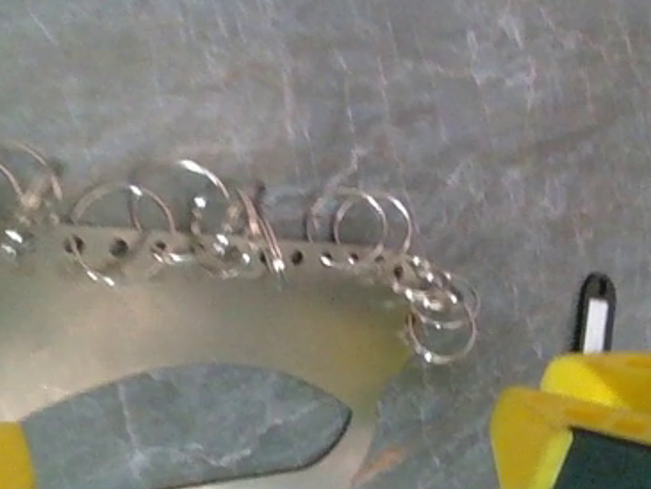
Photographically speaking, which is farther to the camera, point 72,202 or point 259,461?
point 259,461

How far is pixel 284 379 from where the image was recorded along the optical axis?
0.200 meters

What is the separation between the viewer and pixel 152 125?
0.169m

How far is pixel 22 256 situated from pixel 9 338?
0.018 meters

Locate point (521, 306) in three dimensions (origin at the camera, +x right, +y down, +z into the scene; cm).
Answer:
(7.4, 2.3, 26.2)

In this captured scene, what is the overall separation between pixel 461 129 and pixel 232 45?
8.9 centimetres

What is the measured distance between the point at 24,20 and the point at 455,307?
6.20 inches

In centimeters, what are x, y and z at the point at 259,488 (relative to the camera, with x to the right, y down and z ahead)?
(-1.8, 6.6, 19.9)

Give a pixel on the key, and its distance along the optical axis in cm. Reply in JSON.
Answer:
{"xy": [593, 313], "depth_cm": 28.5}

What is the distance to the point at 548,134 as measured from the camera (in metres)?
0.262

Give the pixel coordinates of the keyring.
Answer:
(122, 331)

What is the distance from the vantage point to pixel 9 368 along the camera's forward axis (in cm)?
15.6

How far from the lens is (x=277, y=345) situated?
197 mm

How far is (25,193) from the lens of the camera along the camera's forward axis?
15.4 centimetres

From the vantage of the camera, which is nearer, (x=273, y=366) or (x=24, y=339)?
(x=24, y=339)

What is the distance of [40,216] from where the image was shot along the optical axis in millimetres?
156

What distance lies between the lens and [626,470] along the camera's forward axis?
161 millimetres

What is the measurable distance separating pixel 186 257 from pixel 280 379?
46 millimetres

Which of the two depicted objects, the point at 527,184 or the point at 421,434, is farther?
the point at 527,184
